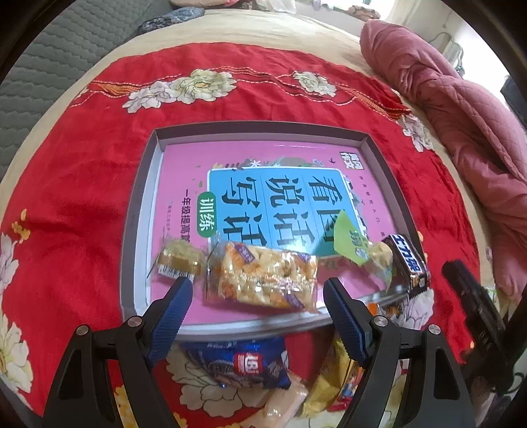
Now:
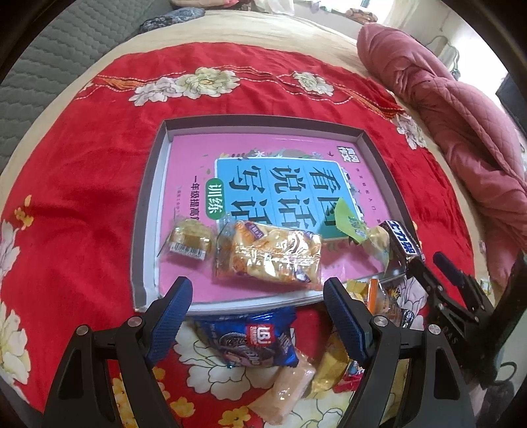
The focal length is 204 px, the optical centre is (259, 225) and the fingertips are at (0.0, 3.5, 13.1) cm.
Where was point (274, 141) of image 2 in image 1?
[272, 148]
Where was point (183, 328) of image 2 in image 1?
[174, 350]
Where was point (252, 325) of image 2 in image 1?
[240, 353]
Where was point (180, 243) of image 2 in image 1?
[168, 266]
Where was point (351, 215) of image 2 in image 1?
[353, 228]
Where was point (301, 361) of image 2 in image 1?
[294, 383]
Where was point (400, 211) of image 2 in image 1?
[406, 223]
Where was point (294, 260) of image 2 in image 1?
[287, 285]
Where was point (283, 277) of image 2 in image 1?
[275, 302]
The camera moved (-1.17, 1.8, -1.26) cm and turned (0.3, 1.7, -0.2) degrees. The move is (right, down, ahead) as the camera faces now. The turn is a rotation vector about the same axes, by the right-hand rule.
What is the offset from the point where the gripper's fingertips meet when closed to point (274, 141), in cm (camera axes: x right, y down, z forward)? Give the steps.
In image 1: (272, 148)
Lens distortion: small
With the camera's turn undone = (272, 148) rotated by (-0.3, -1.7, 0.2) degrees = (266, 149)
Parallax in x = 266 - 274 = -8 px, too small to triangulate
Estimated depth ≈ 26.0 cm
Right of the camera ≈ 2.1 cm
Down from the camera ≈ -11.5 cm
Offset = (right, down, depth) - fingertips = (2.1, -11.5, 26.0) - (0.0, 3.5, 13.1) = (2.1, -15.0, 12.9) cm
Between the fingers? no
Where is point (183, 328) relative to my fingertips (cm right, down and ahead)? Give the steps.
In image 1: (174, 350)
Lens distortion: too large to triangulate
Estimated depth ≈ 14.7 cm
Right of the camera ≈ -6.3 cm
Down from the camera ≈ 8.7 cm
Offset = (right, down, depth) - fingertips = (-6.3, 8.7, 14.7) - (0.0, 3.5, 13.1) = (-6.3, 5.2, 1.6) cm
Between the fingers? no
